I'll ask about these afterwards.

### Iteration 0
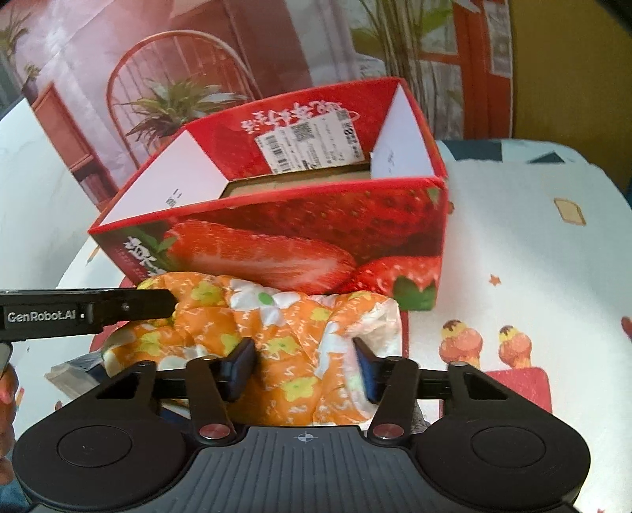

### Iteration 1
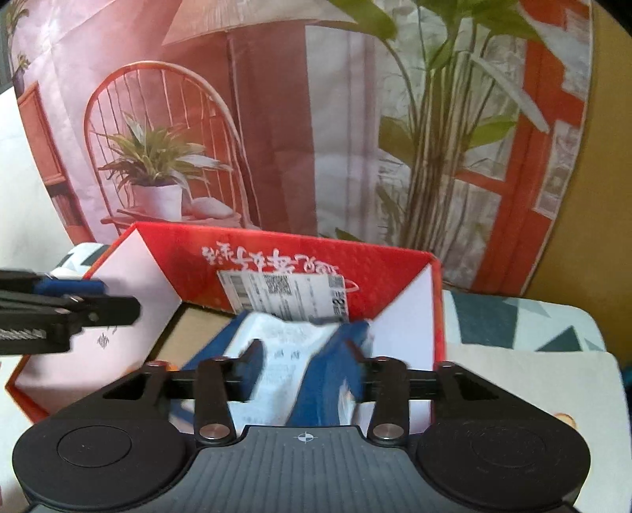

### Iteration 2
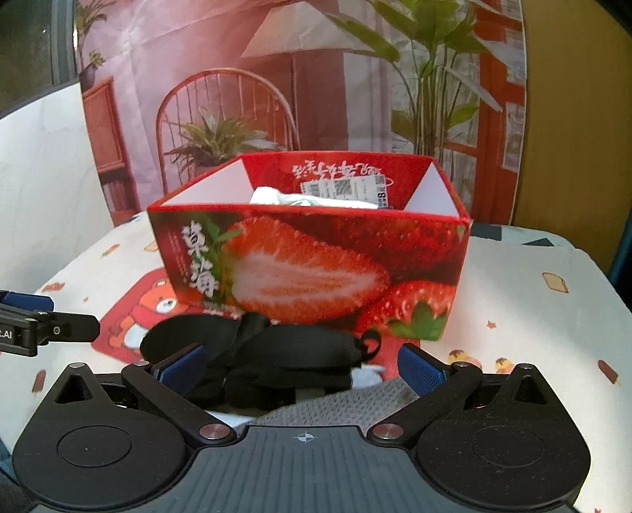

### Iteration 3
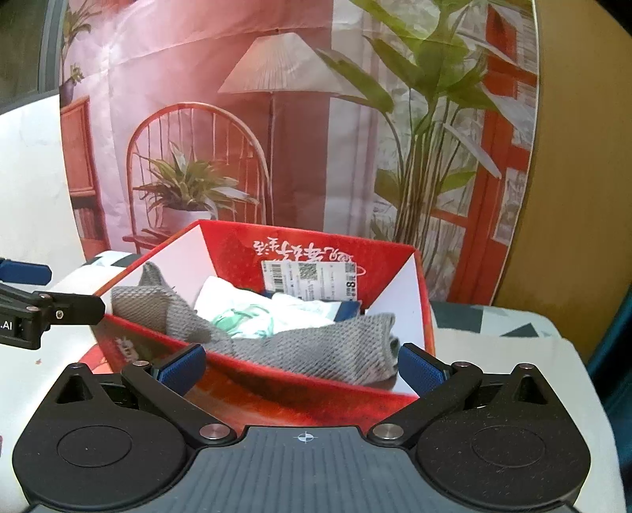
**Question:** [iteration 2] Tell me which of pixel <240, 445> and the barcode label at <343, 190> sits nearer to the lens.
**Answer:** The closer one is pixel <240, 445>.

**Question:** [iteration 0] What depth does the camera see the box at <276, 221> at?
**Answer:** The box at <276, 221> sits about 18.5 cm away.

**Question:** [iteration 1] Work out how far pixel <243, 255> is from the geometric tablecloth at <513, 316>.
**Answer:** Close to 35.5 cm.

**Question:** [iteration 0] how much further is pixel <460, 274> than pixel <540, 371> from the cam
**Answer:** About 7.9 cm further away.

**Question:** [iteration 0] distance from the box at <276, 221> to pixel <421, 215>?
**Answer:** About 8.9 cm, straight-line.

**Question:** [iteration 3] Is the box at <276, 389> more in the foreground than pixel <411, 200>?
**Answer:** yes

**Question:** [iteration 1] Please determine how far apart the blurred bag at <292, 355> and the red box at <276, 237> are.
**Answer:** ~10.8 cm

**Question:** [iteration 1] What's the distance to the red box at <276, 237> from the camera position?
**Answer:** The camera is 25.0 cm from the red box at <276, 237>.

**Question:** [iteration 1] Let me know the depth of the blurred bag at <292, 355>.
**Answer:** I'd say 26.6 cm.

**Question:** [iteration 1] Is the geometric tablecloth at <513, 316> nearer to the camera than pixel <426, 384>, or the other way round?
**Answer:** Pixel <426, 384>, by the look of it.

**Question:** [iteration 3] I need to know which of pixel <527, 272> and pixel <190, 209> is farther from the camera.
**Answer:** The farther one is pixel <190, 209>.

